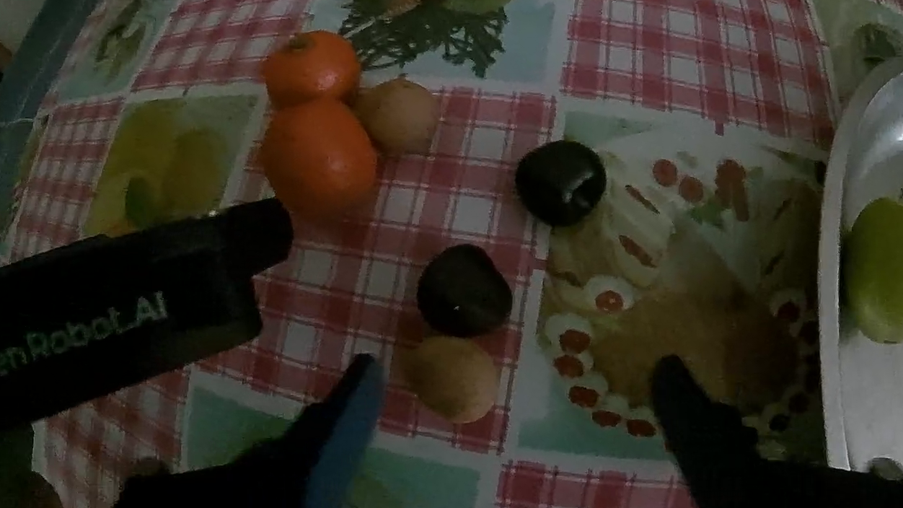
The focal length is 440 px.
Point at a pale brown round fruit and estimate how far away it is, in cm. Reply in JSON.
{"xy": [449, 373], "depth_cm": 11.5}
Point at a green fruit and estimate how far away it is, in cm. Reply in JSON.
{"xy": [894, 239], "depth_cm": 10.4}
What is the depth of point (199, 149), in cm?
16.2
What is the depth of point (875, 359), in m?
0.123
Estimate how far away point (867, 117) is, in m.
0.119
